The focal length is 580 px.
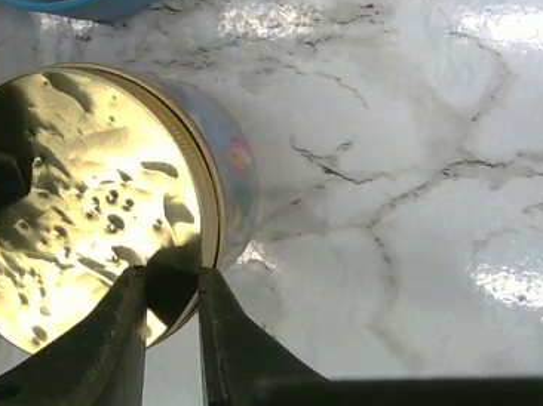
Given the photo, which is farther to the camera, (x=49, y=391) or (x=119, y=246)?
(x=119, y=246)

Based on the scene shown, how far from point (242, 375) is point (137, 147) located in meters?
0.07

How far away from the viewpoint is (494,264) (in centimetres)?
19.9

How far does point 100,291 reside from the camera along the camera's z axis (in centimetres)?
14.8

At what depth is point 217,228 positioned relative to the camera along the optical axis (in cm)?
14.3

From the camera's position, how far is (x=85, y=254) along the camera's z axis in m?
0.15

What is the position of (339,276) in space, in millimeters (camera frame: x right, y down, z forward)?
(23, 26, 209)

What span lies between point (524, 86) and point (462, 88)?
1.8cm

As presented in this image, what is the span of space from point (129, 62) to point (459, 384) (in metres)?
0.19

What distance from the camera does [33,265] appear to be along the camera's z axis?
15.1cm

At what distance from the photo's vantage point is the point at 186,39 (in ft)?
0.67

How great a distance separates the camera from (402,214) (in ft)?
0.66

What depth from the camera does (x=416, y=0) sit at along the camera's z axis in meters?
0.19

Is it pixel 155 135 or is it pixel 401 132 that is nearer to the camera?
pixel 155 135

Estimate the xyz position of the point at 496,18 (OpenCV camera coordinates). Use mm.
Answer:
(67, -56, 185)

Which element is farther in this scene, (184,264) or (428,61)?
(428,61)

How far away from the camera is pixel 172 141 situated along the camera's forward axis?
0.439 feet

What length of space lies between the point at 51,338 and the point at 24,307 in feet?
0.04

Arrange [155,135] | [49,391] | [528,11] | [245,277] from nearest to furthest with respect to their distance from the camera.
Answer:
1. [49,391]
2. [155,135]
3. [528,11]
4. [245,277]

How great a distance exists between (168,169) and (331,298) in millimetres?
97

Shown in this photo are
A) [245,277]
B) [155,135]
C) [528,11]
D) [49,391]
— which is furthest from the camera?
[245,277]

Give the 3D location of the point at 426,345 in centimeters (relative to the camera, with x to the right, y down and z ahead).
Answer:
(5.3, 4.9, 20.8)
